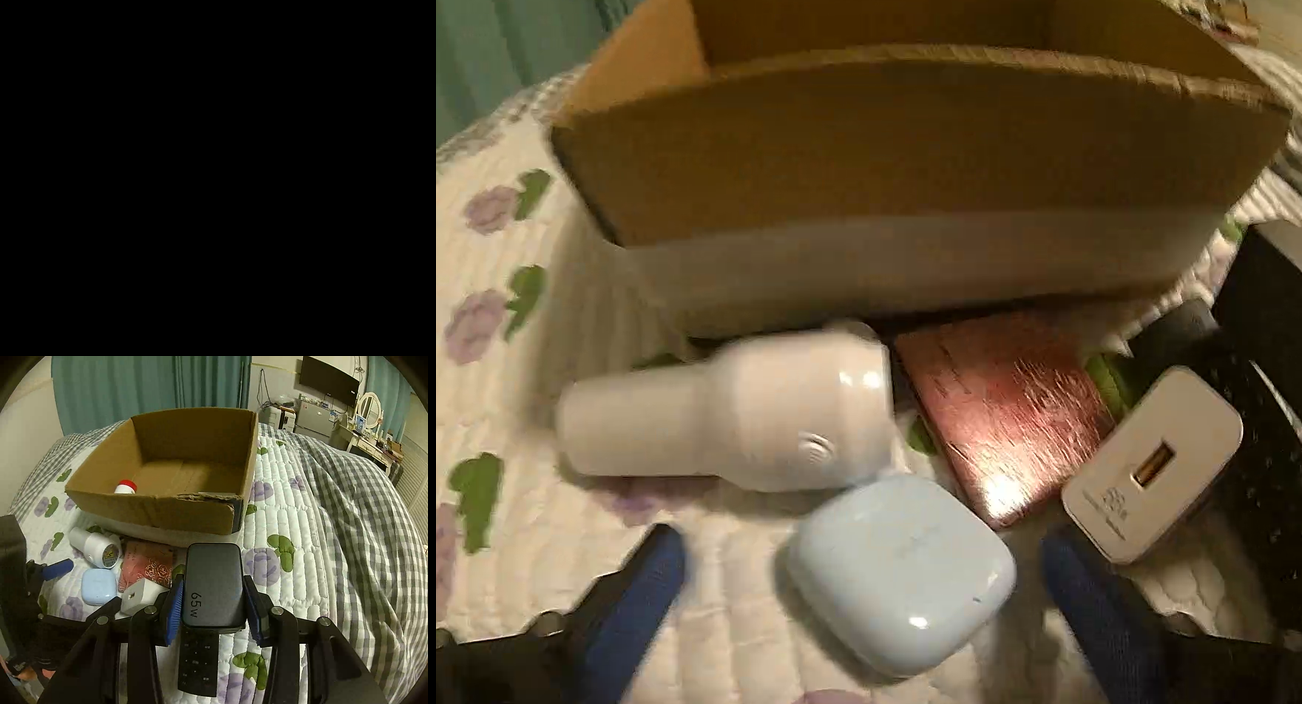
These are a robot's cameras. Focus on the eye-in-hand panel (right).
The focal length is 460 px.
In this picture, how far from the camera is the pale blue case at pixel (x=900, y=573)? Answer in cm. 9.2 centimetres.
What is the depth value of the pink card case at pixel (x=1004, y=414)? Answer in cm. 13.6 centimetres.
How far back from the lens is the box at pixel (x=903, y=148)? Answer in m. 0.092 metres.
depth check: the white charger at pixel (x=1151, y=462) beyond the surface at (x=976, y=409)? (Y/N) N.
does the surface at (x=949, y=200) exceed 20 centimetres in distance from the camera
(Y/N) N.
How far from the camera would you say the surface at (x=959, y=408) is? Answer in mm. 136 millimetres.
